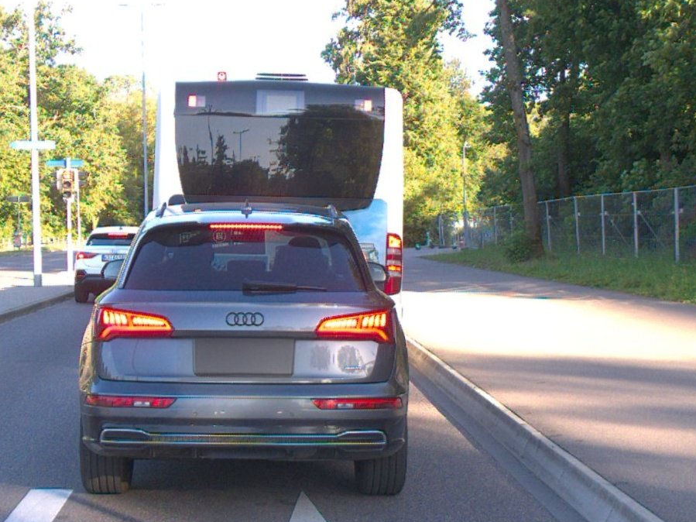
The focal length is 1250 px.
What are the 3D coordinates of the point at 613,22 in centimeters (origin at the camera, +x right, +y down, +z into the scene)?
(834, -714, 3957)

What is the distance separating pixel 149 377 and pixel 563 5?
1554 inches

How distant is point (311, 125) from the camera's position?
1229 centimetres

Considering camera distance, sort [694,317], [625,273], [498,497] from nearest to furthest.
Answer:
[498,497]
[694,317]
[625,273]

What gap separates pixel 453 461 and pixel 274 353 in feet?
7.44

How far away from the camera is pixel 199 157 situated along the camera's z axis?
40.3ft

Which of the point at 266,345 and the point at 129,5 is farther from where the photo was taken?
the point at 129,5

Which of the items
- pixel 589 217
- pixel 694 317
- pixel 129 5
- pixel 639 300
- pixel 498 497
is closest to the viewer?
pixel 498 497

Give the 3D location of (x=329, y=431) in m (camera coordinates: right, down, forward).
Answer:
(-0.10, 0.85, 6.57)

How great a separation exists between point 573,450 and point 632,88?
2984 cm

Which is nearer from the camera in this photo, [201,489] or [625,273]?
[201,489]

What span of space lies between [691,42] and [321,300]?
83.4ft

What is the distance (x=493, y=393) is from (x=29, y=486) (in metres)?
4.31

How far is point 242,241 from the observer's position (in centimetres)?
687

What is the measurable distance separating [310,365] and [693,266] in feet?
70.8

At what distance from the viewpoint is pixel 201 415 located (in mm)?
6446

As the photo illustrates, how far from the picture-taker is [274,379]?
6560mm

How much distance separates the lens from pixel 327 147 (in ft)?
40.5

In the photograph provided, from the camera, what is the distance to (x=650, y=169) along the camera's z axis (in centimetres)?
3689

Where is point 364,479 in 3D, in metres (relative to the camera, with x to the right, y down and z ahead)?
(0.09, 1.18, 7.16)

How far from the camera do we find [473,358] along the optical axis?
43.0 ft

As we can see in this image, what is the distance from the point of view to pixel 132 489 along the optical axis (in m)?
6.82

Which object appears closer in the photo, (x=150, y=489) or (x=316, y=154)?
(x=150, y=489)
